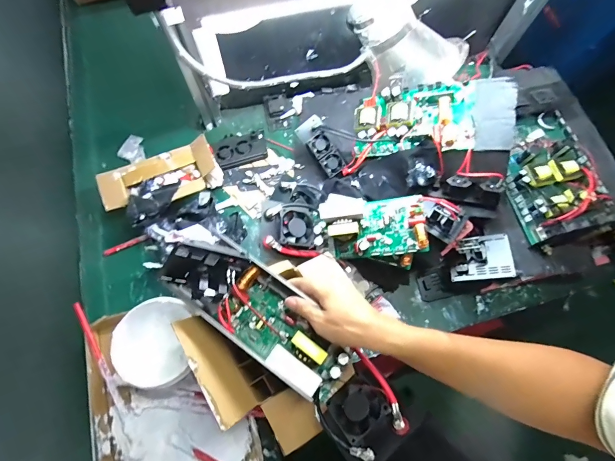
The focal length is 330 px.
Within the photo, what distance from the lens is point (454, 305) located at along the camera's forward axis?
0.624 meters

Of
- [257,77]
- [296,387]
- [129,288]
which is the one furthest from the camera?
[257,77]

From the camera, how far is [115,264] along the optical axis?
24.71 inches

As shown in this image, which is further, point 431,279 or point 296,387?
point 431,279

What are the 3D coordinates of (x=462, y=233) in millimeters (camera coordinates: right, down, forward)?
(290, 6, 608)

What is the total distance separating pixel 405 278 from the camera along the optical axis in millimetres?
637

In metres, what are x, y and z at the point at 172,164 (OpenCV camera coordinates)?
(-0.273, -0.134, 0.655)

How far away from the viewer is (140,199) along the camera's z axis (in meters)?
0.599

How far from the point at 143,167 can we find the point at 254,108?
288mm

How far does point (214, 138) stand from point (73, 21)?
1.429 feet

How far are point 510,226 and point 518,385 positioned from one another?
393 mm

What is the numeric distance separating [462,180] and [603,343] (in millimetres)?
1408

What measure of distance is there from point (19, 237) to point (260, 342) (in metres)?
1.145

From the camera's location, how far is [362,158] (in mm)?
624

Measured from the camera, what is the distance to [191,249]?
400 millimetres

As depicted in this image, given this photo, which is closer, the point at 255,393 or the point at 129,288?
the point at 255,393

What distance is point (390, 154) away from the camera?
1.945 feet

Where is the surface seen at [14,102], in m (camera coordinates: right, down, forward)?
(-1.092, -0.479, 1.213)

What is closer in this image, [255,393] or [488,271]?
[255,393]

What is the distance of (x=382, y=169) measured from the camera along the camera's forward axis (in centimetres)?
60.8

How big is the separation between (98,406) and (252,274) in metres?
0.373

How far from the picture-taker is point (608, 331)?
139.9 centimetres

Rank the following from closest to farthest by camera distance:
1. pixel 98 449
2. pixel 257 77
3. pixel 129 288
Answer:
pixel 98 449 → pixel 129 288 → pixel 257 77
